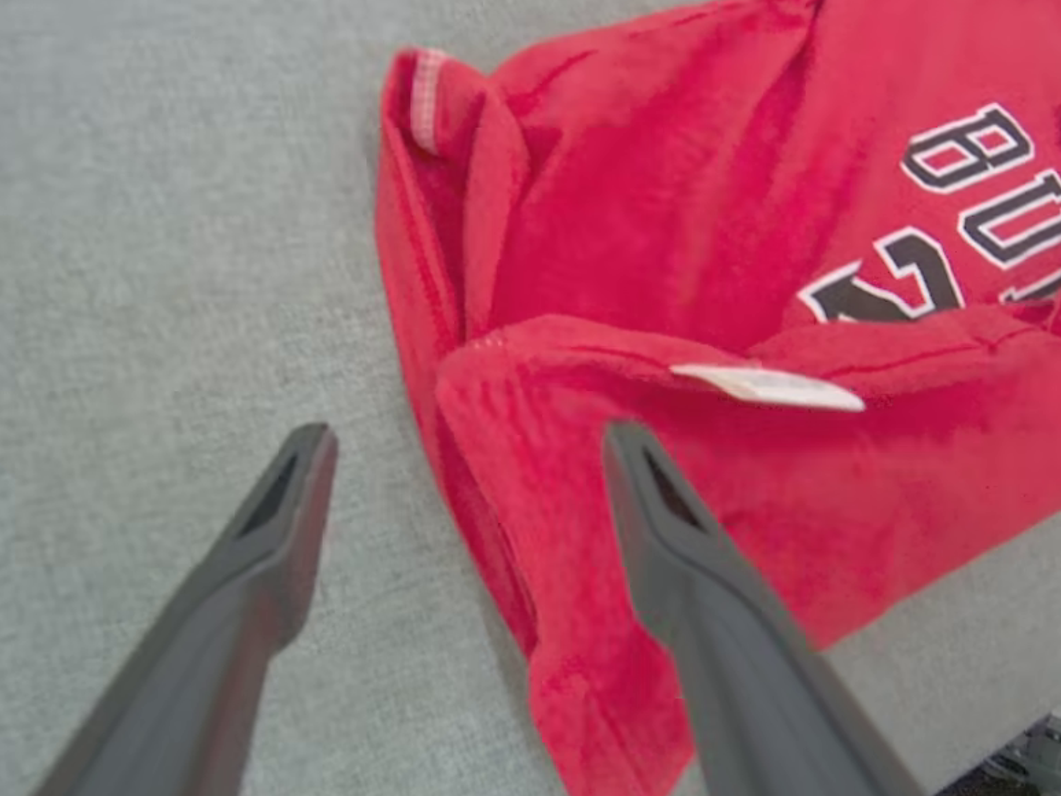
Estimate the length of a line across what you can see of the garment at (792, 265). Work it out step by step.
Real size ≈ 19.6 cm
Opposite edges: (645, 18), (968, 561)
Apparent size = √((968 − 645)² + (561 − 18)²) = 632 px
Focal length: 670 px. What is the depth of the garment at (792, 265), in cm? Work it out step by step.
Distance = focal length × real size / apparent size = 670 × 19.6 / 632 = 20.8 cm
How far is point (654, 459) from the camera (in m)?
0.094
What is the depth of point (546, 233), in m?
0.185
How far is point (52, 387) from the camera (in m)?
0.157
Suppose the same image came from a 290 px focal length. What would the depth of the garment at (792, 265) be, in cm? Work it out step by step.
Distance = focal length × real size / apparent size = 290 × 19.6 / 632 = 9.0 cm
